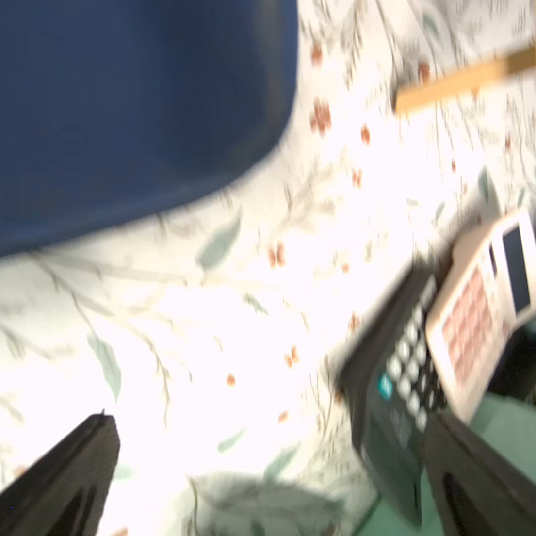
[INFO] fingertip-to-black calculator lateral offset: Right 8.3 centimeters.
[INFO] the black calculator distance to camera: 21.7 centimeters.
